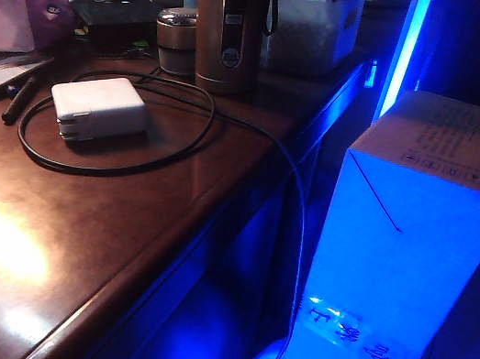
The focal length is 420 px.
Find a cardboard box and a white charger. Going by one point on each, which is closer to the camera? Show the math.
Cardboard box: pixel (397, 256), depth: about 33.7 cm
White charger: pixel (95, 109), depth: about 37.5 cm
Compare the depths: 33.7 < 37.5
Closer to the camera: cardboard box
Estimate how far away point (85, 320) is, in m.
0.23
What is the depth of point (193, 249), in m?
0.30
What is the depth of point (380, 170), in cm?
31.4
